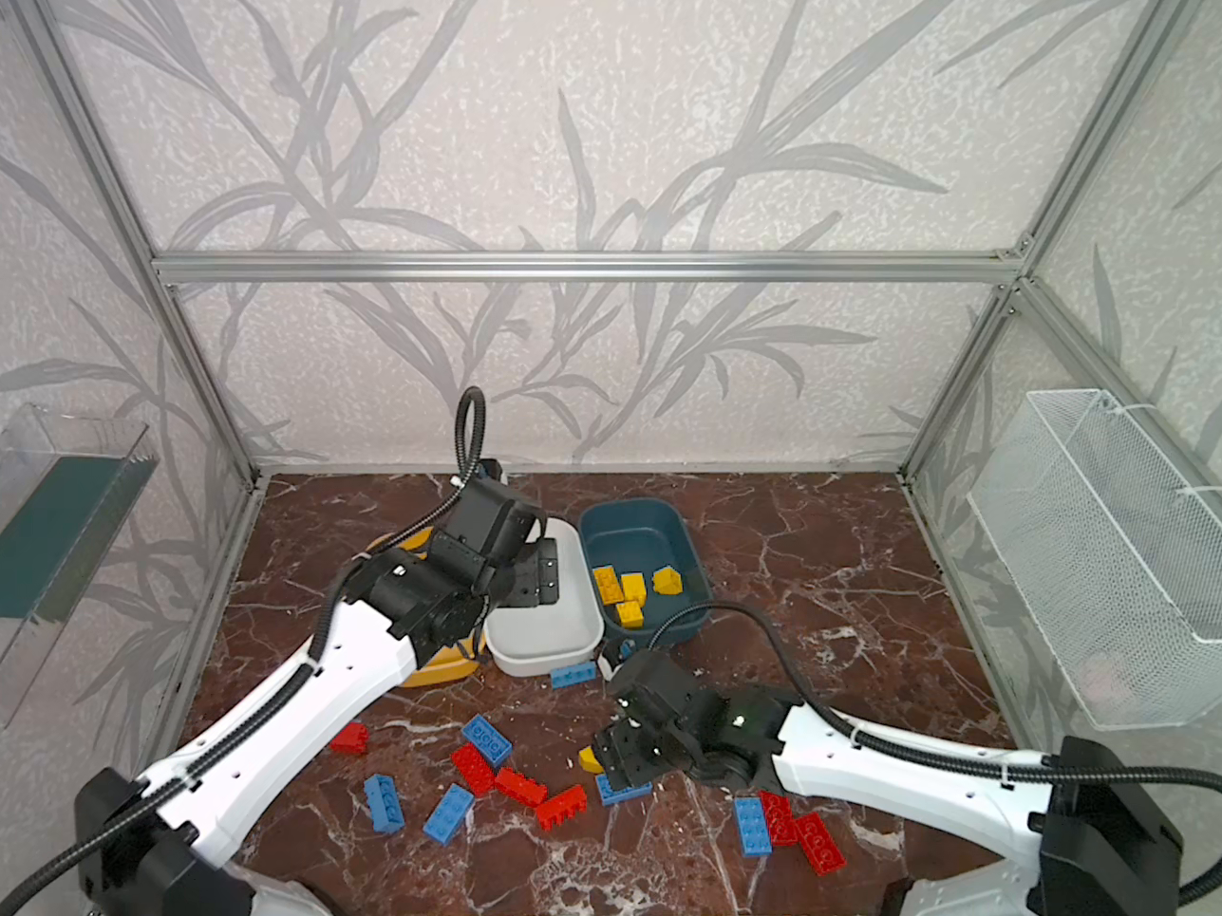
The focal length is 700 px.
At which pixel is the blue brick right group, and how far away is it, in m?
(752, 822), 0.839 m
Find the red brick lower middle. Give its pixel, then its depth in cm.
(560, 810), 83.9 cm
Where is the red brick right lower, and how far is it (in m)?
(822, 851), 0.813 m
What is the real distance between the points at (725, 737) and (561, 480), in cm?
70.5
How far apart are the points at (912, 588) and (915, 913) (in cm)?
56.7
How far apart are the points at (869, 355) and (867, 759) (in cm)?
79.2
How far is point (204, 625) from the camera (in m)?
1.082
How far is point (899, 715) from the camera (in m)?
0.943
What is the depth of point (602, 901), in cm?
79.9
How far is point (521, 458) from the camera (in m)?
1.231
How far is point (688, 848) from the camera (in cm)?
83.3
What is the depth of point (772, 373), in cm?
112.8
